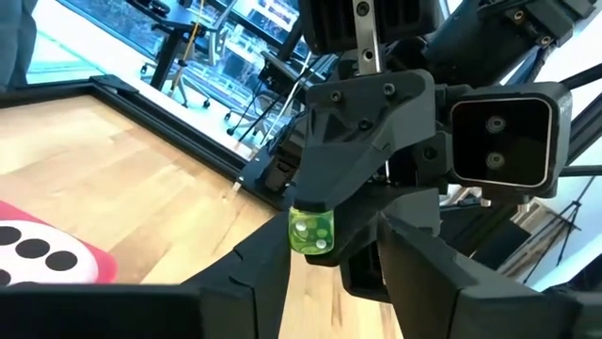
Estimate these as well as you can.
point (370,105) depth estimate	5 inches
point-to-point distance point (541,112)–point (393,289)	4 inches
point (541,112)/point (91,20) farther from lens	point (91,20)
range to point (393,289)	4 inches
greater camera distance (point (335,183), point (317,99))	point (317,99)
